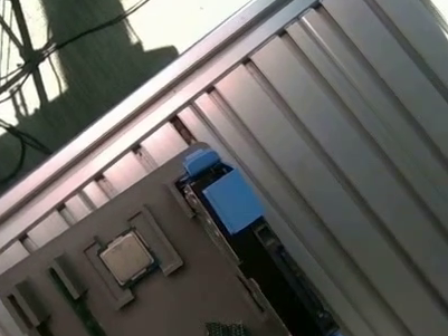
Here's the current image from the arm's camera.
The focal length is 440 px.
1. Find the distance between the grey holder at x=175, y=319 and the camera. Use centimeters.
Close to 35.3 centimeters.
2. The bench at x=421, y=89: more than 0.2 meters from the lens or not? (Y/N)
Y
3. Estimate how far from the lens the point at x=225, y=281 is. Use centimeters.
I'd say 35.8 centimeters.
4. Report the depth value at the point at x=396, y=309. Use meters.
The point at x=396, y=309 sits about 0.379 meters away.
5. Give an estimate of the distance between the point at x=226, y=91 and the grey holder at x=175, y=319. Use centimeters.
That's roughly 19.4 centimeters.
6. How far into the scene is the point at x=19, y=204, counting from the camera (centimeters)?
Estimated at 35.7 centimeters.
